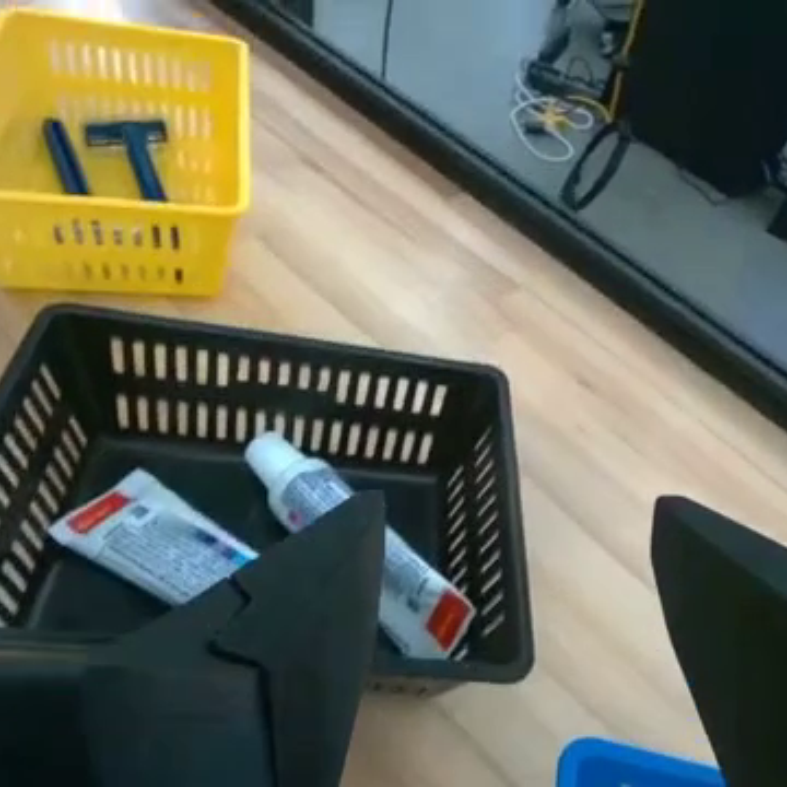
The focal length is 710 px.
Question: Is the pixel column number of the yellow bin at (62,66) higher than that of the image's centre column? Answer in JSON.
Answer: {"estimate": "no"}

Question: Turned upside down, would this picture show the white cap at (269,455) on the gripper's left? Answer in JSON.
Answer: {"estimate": "no"}

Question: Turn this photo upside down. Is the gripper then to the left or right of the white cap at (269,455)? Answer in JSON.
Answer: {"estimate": "left"}

